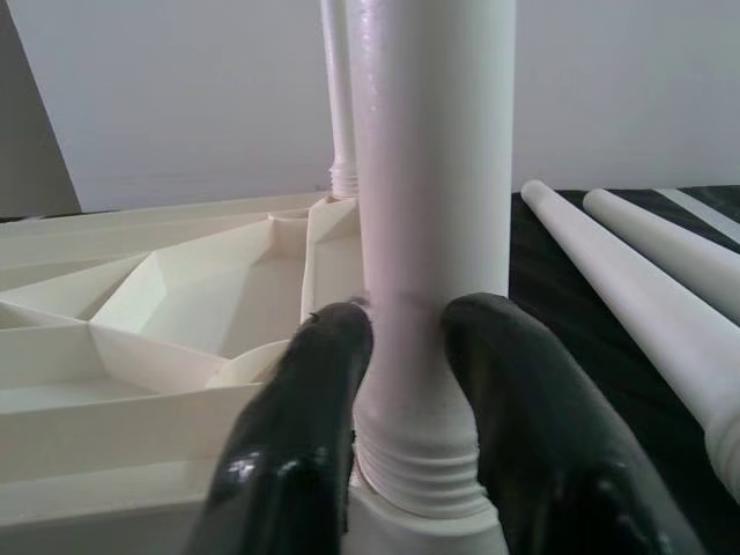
Please estimate how far the spot at pixel x=84, y=178 lies from the spot at pixel x=466, y=265. Report lengths in centimetres. Use a full sentence.
=> The actual distance between the spot at pixel x=84, y=178 and the spot at pixel x=466, y=265 is close to 58.3 centimeters.
please estimate depth for the spot at pixel x=390, y=229
Report lengths in centimetres. Use a full sentence.
=> Measured from the camera, the spot at pixel x=390, y=229 is 9.8 centimeters away.
The spot at pixel x=405, y=183 to the spot at pixel x=389, y=452, how far? Report lengths in centimetres. Use a full sentence.
=> The spot at pixel x=405, y=183 and the spot at pixel x=389, y=452 sit about 6.0 centimeters from each other.
How far from the camera would you say the spot at pixel x=461, y=213 is? Report lengths in centimetres. Use a full sentence.
=> In camera coordinates, the spot at pixel x=461, y=213 has a depth of 9.5 centimeters.
In this photo, does the spot at pixel x=84, y=178 lie less than 20 centimeters from the point the shot was taken from?
=> No.
Not the pixel distance, the real one: how far is the spot at pixel x=390, y=229 from the spot at pixel x=489, y=162? Report lengths in centimetres. Use a full sentence.
=> From the spot at pixel x=390, y=229 to the spot at pixel x=489, y=162 it is 2.4 centimeters.
distance from camera to the spot at pixel x=489, y=162? Report lengths in centimetres. Use a full sentence.
=> The camera is separated from the spot at pixel x=489, y=162 by 9.3 centimeters.
